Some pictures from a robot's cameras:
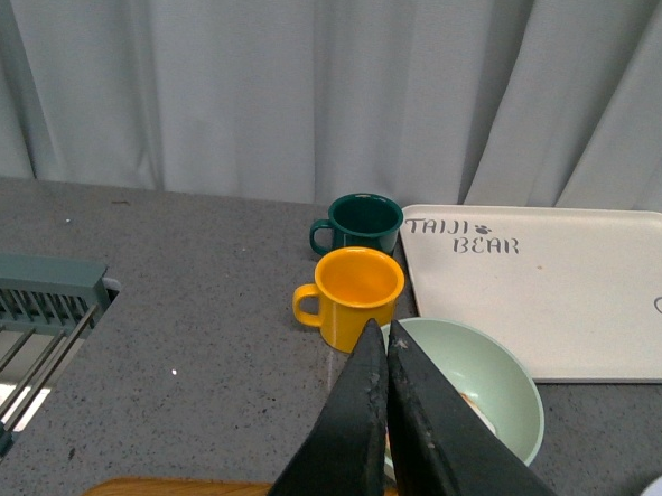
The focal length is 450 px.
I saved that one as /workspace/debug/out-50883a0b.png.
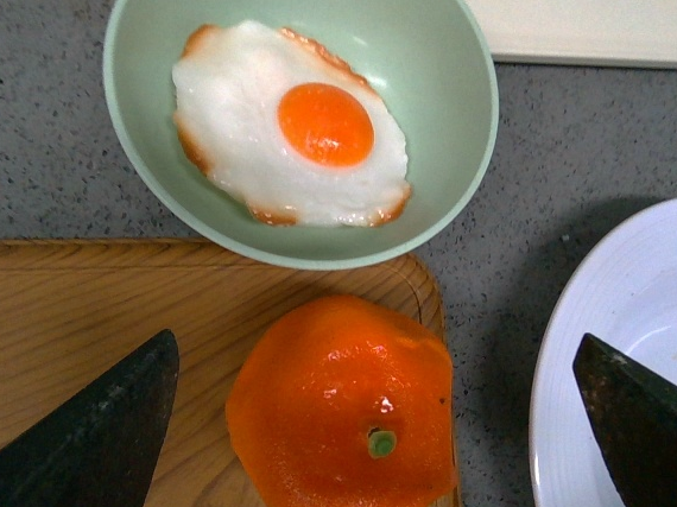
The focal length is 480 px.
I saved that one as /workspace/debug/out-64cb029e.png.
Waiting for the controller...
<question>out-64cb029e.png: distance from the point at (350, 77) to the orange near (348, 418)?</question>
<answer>14.4 centimeters.</answer>
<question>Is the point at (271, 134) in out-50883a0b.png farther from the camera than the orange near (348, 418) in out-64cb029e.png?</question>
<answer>Yes.</answer>
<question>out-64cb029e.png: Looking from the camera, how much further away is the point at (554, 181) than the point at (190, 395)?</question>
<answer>7.6 centimeters.</answer>
